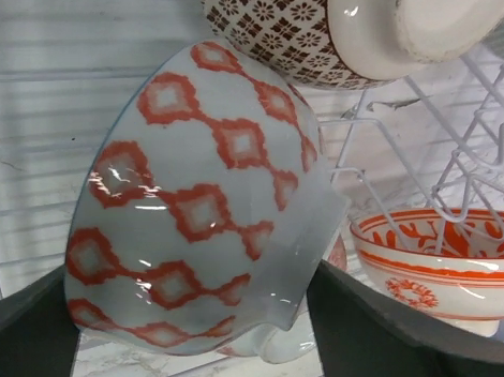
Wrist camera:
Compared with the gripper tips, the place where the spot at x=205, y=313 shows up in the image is lower.
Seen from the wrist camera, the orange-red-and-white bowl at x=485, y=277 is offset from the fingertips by 13.4 centimetres to the right.
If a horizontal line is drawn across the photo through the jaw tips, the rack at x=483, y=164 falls above it.
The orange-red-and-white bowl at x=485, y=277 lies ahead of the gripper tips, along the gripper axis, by 1.9 centimetres.
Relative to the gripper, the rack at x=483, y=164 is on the right.
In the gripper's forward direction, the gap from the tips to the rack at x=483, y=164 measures 17.7 centimetres.
